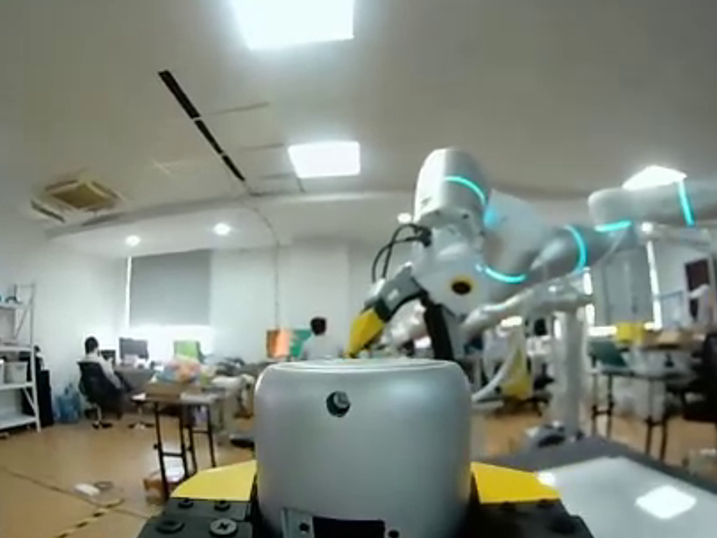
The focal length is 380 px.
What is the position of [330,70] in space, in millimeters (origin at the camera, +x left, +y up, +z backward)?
(181, 1265, -2146)

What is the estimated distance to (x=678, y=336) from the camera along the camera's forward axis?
302.1cm

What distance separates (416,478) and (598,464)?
67.4 centimetres

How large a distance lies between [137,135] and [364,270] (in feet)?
11.33

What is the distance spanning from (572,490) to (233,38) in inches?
92.87

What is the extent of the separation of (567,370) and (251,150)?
9.724 feet

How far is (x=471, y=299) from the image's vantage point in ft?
1.33

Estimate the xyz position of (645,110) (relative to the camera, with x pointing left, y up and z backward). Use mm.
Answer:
(-2260, 1348, -2175)

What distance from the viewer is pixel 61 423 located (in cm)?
338.4

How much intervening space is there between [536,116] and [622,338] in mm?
3343

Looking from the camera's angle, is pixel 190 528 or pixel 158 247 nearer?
pixel 190 528

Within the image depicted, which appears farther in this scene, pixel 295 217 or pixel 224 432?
pixel 295 217

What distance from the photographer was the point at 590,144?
9.427 ft

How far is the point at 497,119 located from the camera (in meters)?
2.70

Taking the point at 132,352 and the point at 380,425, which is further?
the point at 132,352

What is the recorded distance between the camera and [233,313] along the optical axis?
487.4 centimetres

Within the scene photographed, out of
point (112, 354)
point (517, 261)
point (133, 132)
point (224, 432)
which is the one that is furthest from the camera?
point (112, 354)

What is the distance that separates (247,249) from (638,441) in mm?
5061

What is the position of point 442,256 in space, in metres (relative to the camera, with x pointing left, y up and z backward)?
(-0.090, 0.014, -0.397)

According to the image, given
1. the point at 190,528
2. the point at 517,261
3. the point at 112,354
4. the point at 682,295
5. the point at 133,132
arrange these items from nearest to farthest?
the point at 190,528
the point at 517,261
the point at 133,132
the point at 682,295
the point at 112,354

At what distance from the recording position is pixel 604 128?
8.432ft

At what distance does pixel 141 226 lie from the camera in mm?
4118

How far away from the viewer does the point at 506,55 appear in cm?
194.7
